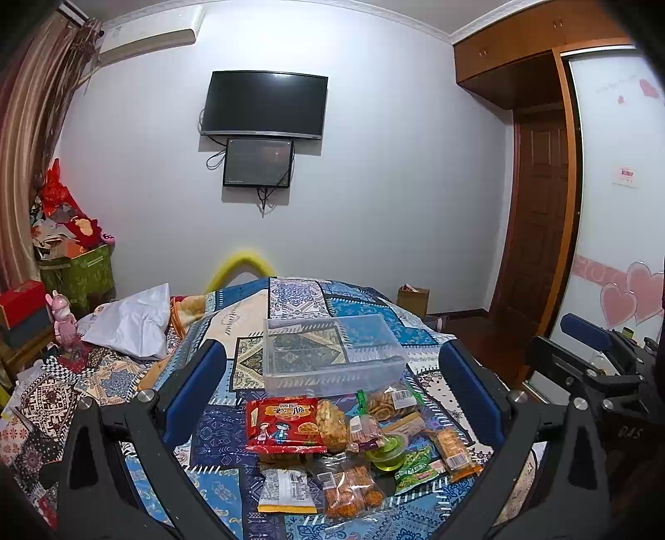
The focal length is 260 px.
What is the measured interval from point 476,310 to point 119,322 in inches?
103.52

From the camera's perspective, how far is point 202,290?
1.510 m

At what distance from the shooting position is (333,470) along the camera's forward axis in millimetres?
253

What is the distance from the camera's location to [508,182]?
1821 mm

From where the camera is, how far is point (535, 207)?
5.106 ft

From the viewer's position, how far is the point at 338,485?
213mm

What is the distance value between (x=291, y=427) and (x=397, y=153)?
168.8cm

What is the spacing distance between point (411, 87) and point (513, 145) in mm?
1107

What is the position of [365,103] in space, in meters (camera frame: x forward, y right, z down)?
(1.415, 0.207, -1.079)

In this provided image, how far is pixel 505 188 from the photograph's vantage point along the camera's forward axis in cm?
185.9

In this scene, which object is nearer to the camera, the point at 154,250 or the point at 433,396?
the point at 433,396

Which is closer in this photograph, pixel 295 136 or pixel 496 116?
pixel 295 136

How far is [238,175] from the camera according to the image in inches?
51.49

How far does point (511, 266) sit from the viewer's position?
72.46 inches

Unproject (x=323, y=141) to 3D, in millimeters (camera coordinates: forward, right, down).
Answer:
(1437, -63, -781)

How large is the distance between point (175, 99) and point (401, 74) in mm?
1543

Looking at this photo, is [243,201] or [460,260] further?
[460,260]

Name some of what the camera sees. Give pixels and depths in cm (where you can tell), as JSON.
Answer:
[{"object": "red packet", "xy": [285, 424], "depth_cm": 27.6}, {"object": "green jelly cup", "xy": [389, 451], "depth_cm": 24.5}, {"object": "patterned bedspread", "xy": [291, 299], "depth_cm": 73.9}, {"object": "clear plastic bin", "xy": [333, 357]}]
